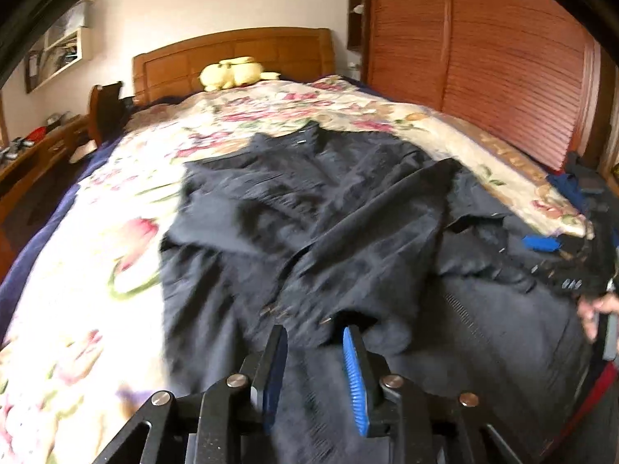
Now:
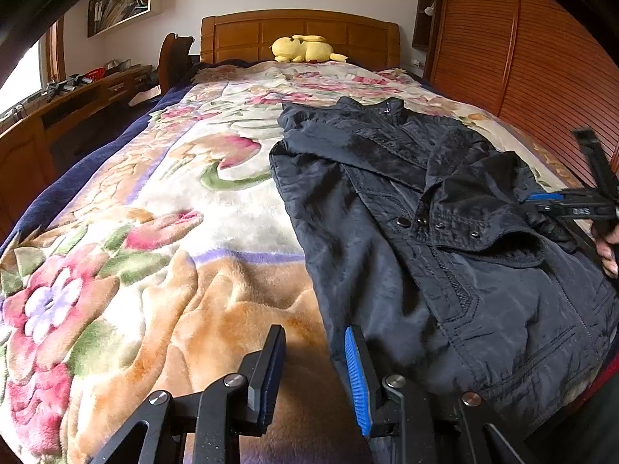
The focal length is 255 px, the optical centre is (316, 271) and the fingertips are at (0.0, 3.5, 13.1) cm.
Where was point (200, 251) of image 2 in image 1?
[102, 390]
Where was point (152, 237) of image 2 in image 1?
[72, 368]
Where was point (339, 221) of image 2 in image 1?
[204, 350]
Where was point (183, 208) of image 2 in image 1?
[92, 329]
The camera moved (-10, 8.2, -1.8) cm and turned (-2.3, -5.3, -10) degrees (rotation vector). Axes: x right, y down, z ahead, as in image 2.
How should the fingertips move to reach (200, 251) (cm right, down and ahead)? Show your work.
Same point in image 1: (102, 390)
Lens distortion: too large to triangulate
Depth ≈ 19.0 cm
Right of the camera ≈ -9.4 cm
Down from the camera ≈ -1.6 cm
Offset = (right, down, depth) - fingertips = (-9.4, -1.6, 19.0) - (0.0, 3.5, 13.1) = (-9.4, -5.1, 5.9) cm
Between the fingers? no
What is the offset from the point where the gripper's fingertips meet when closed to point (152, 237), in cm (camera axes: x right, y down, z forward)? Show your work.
Same point in image 1: (72, 368)
Lens distortion: too large to triangulate
Depth ≈ 20.1 cm
Right of the camera ≈ -15.3 cm
Down from the camera ≈ -3.2 cm
Offset = (right, down, depth) - fingertips = (-15.3, -3.2, 20.1) - (0.0, 3.5, 13.1) = (-15.3, -6.7, 7.0) cm
Between the fingers? no
